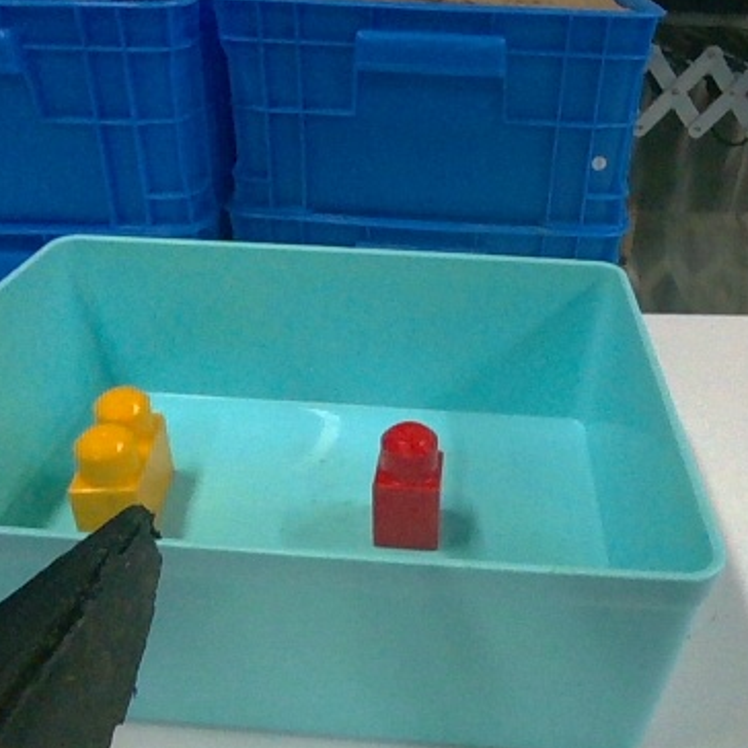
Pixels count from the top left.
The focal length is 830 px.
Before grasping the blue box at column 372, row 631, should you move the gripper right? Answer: No.
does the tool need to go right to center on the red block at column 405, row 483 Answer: No.
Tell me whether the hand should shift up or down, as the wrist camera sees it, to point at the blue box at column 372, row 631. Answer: down
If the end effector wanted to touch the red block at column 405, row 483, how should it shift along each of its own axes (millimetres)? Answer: 24 to the left / 162 down / 209 forward
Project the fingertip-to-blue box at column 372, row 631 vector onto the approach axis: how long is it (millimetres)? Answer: 104
